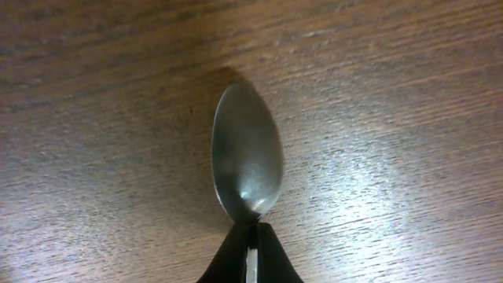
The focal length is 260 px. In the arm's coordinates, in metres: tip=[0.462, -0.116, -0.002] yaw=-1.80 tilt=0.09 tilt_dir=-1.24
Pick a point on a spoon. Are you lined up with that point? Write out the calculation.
Spoon: pixel (234, 168)
Where the gripper would land: (247, 224)
Error right in the picture ≈ -0.004 m
Error up in the picture ≈ 0.028 m
Picture right, in the arm's axes = (cos(yaw), sin(yaw)) = (cos(-1.80), sin(-1.80)) = (-0.227, -0.974)
Picture up, in the arm's axes = (-sin(yaw), cos(yaw)) = (0.974, -0.227)
Move = error right * picture right + error up * picture up = -0.004 * (-0.227, -0.974) + 0.028 * (0.974, -0.227) = (0.028, -0.002) m
New position = tip + move = (0.462, -0.116) + (0.028, -0.002) = (0.490, -0.118) m
Length of the move = sqrt(0.028^2 + (-0.002)^2) = 0.028 m
Lined up (within 0.02 m)? 0.028 >= 0.02, so no
